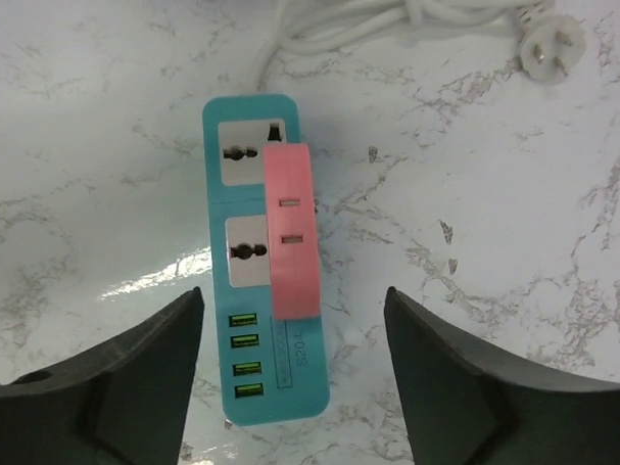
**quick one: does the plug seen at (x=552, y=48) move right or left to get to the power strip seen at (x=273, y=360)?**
Left.

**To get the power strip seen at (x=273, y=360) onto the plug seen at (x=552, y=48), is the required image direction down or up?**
Up.

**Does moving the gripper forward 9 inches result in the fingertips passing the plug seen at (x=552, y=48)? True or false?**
True.

